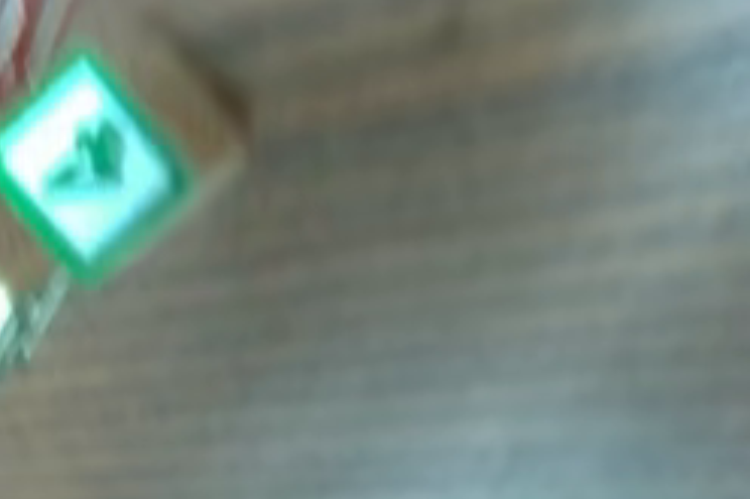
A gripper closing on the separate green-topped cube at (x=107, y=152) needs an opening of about 0.039 metres.
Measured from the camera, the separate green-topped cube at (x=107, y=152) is 0.159 metres away.
